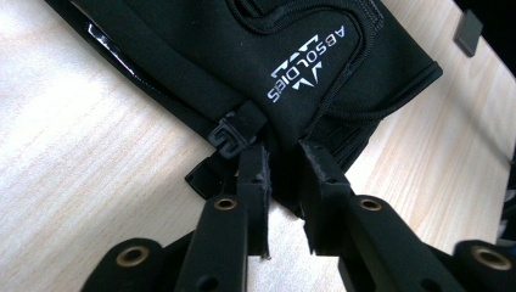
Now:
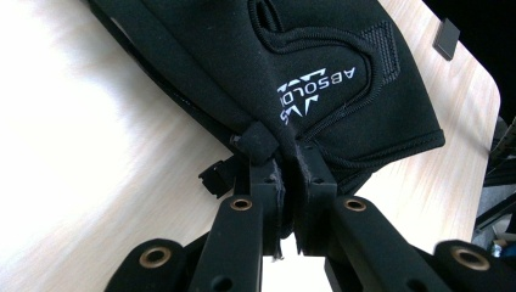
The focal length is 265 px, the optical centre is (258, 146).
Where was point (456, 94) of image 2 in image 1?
[478, 94]
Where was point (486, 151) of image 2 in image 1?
[507, 161]
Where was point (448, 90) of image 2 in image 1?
[469, 89]
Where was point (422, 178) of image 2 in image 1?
[440, 189]
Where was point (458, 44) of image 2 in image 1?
[480, 40]
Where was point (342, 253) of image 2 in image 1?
on the gripper
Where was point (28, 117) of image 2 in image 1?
out of view
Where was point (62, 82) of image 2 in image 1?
out of view
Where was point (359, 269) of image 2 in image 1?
on the gripper
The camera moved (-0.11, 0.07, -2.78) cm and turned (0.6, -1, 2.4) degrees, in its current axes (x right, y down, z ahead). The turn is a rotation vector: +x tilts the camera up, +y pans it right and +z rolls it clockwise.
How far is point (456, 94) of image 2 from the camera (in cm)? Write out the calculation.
Same point in image 1: (478, 94)
Lens distortion: small
Corrected for the turn = (478, 94) rotated by (-0.6, 1, -2.4) degrees = (483, 87)
Disparity in x = 483 - 456 = 27 px
Pixels from centre = 483 - 258 = 225 px
Depth = (focal length * move right - pixels from centre * move ahead) / disparity = (265 * (-0.11) - 225 * (-2.78)) / 27 = (-29.15 - (-625.5)) / 27 = 596.35 / 27 = 22.1 cm
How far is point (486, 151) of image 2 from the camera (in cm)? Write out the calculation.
Same point in image 1: (507, 161)
Lens distortion: small
Corrected for the turn = (507, 161) rotated by (-0.6, 1, -2.4) degrees = (516, 153)
Disparity in x = 516 - 486 = 30 px
Pixels from centre = 516 - 258 = 258 px
Depth = (focal length * move right - pixels from centre * move ahead) / disparity = (265 * (-0.11) - 258 * (-2.78)) / 30 = (-29.15 - (-717.24)) / 30 = 688.09 / 30 = 22.9 cm
